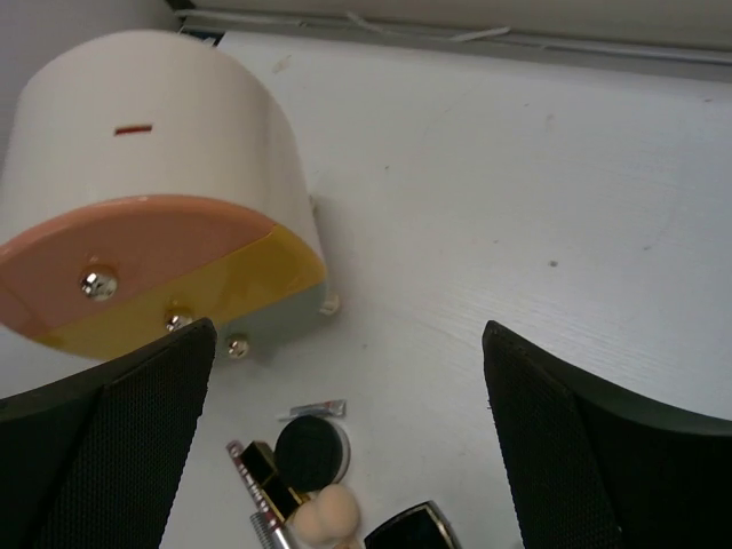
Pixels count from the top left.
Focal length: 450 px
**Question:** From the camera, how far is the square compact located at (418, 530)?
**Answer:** Around 33.9cm.

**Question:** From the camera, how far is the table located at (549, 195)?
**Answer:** Around 42.0cm.

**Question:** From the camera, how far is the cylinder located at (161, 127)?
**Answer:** Around 27.9cm.

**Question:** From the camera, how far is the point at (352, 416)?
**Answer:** Around 40.8cm.

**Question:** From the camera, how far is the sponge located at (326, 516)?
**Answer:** Around 35.4cm.

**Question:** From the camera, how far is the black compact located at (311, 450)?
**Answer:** Around 38.3cm.

